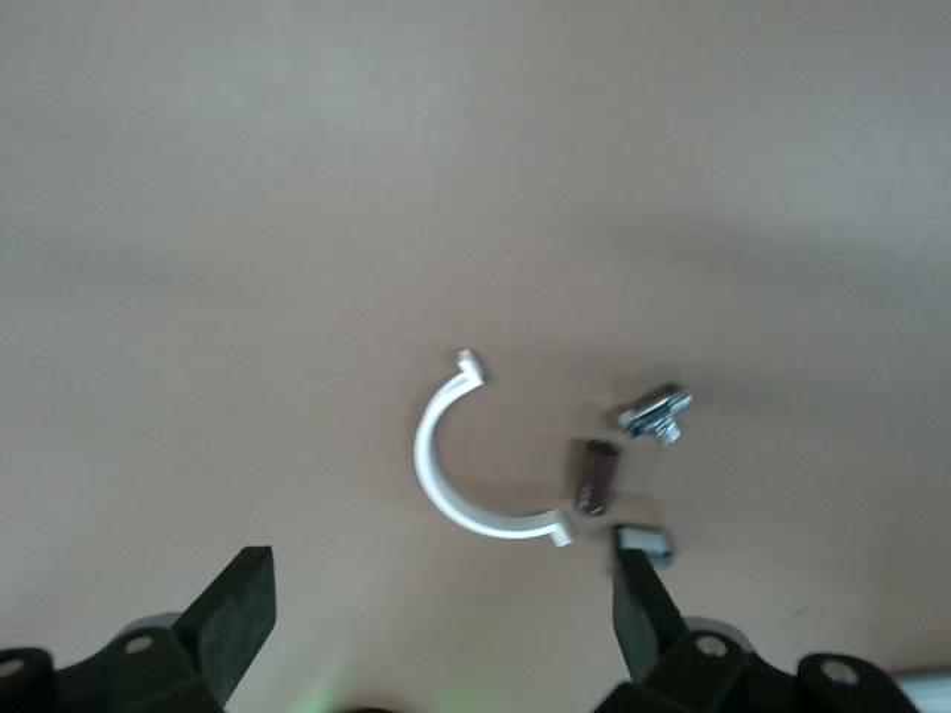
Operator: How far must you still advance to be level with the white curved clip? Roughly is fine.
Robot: 14 inches.
